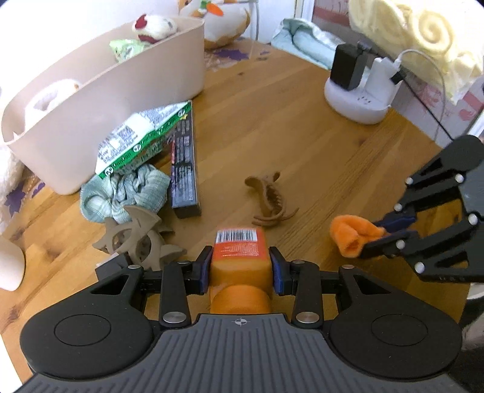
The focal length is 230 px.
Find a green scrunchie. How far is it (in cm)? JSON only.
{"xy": [127, 190], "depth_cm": 20.0}
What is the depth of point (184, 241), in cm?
20.0
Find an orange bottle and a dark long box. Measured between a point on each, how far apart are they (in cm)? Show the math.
Orange bottle: pixel (239, 251), depth: about 12.4 cm
Dark long box: pixel (184, 163), depth: about 21.6 cm
Difference in the image plane: about 8.5 cm
Depth difference = 21.6 - 12.4 = 9.2 cm
Distance = sqrt(difference in the image plane^2 + depth difference^2) = sqrt(8.5^2 + 9.2^2) = 12.5 cm
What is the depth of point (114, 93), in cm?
17.7
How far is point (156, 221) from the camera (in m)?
0.178
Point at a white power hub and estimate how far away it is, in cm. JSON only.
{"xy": [360, 91], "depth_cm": 28.7}
